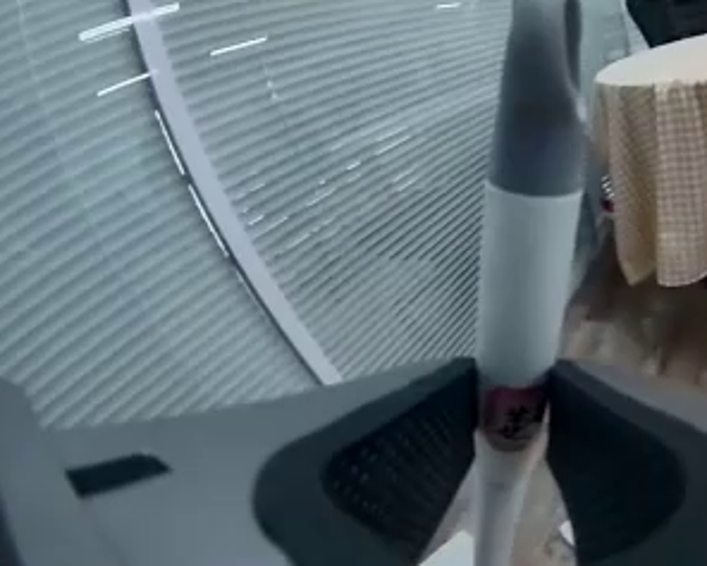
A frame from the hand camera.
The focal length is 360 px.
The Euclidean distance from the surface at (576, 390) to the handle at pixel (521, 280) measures 3.5 cm.
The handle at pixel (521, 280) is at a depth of 8.8 cm.
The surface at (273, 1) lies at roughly 54.9 cm from the camera.
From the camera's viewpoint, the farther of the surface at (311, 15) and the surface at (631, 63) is the surface at (631, 63).
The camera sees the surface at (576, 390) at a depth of 8.7 cm.
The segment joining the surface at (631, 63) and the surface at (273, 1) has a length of 96.2 cm.
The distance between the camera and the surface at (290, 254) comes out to 68.1 cm.
